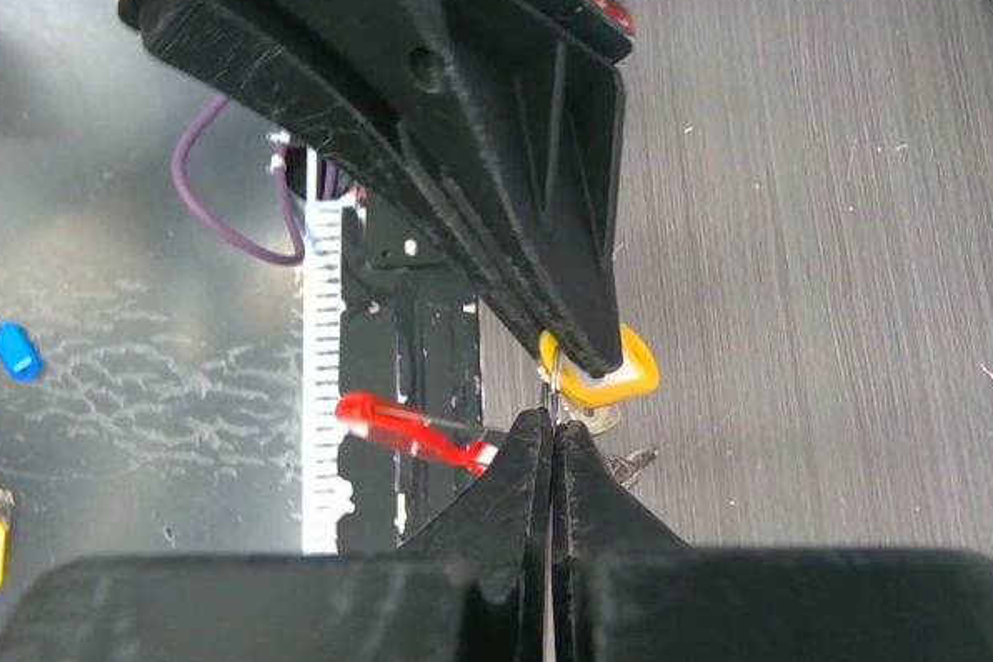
The forward distance from the fingertips along the gripper's axis to the yellow key near (632, 381) is three centimetres.
For the fingers to line up with the yellow key near (632, 381), the hand should shift two centimetres right.
